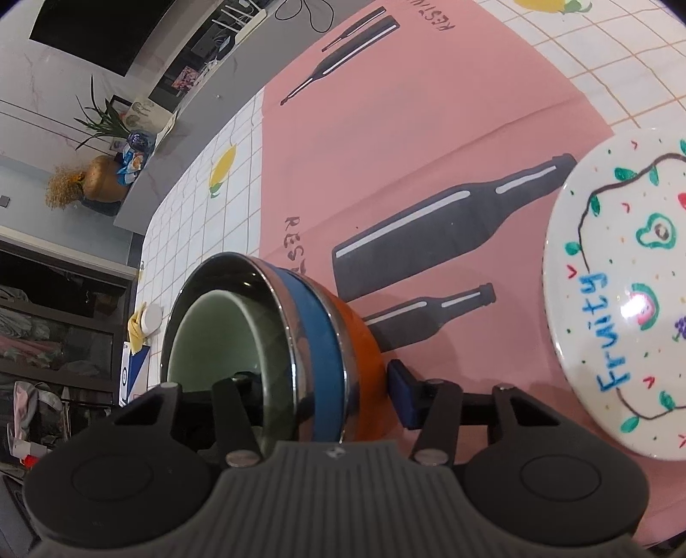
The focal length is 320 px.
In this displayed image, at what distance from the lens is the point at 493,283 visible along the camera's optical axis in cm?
15.5

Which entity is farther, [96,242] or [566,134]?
[96,242]

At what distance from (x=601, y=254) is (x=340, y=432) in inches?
5.17

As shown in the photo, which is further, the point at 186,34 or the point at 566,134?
the point at 186,34

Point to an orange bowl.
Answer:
(362, 339)

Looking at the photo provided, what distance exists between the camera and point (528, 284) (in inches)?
5.61

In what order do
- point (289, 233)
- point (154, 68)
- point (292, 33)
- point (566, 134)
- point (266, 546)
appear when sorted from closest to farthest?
point (266, 546)
point (566, 134)
point (289, 233)
point (292, 33)
point (154, 68)

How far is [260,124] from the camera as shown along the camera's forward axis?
36.8 centimetres

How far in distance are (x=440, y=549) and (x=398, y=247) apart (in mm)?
178

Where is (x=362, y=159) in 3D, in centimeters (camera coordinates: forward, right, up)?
(23.5, 1.9, 10.1)

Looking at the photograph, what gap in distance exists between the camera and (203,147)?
1.441 m

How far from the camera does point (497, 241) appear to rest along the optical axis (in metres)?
0.158

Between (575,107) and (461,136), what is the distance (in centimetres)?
8.3

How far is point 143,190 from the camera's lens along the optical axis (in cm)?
161.0

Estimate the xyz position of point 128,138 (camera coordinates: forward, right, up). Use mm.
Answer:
(1319, -1135, 814)

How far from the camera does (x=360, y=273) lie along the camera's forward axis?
213mm

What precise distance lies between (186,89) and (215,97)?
33.5cm

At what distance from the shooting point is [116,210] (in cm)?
175.7
